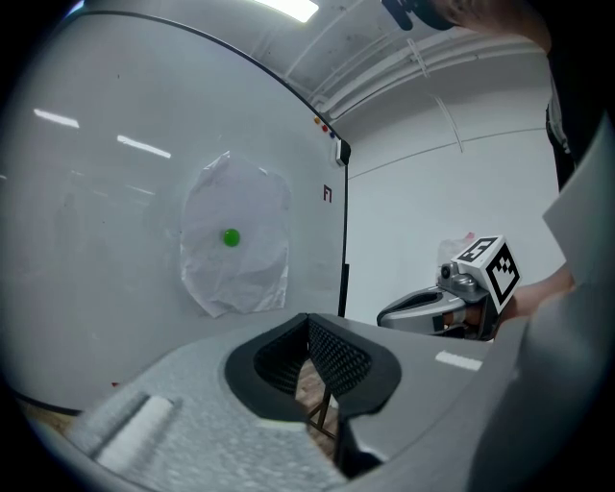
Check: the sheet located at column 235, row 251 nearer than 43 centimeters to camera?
Yep.

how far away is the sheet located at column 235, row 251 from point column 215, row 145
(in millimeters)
That's roughly 211 millimeters.

